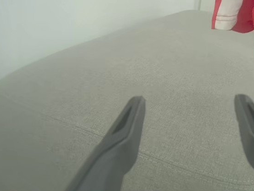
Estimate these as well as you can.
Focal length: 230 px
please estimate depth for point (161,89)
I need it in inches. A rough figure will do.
About 15 in

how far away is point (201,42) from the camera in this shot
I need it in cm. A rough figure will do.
About 63 cm

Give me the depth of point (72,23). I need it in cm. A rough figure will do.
About 77 cm

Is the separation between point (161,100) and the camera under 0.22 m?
No

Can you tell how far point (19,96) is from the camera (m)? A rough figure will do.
About 0.43 m

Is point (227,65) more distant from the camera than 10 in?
Yes

